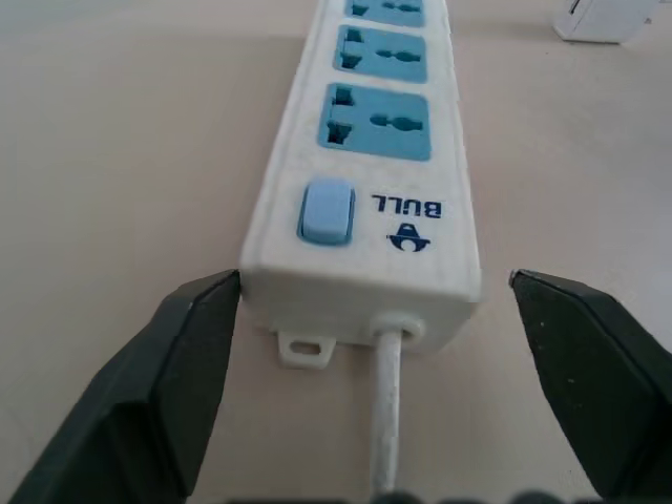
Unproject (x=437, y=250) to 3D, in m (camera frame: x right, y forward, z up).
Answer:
(0.024, 0.097, 0.001)

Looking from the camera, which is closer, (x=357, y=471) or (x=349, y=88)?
(x=357, y=471)

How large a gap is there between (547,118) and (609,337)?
185 mm

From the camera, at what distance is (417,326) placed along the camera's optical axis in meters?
0.10

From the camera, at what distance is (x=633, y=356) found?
64 millimetres

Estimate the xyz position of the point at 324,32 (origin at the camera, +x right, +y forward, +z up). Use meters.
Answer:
(-0.004, 0.151, 0.082)

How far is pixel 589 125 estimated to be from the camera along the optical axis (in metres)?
0.22

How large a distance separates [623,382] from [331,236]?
6.0cm

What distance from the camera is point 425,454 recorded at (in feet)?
0.36

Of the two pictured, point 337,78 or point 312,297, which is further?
point 337,78

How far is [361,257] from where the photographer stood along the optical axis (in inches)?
3.70

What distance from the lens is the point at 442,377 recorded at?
12.0 cm

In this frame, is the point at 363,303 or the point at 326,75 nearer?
the point at 363,303

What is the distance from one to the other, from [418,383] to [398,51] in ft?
0.37

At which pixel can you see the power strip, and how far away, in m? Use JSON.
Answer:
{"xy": [362, 225], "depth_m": 0.099}

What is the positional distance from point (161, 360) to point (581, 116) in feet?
0.80

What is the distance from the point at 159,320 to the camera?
0.07 meters

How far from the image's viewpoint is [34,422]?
0.359ft
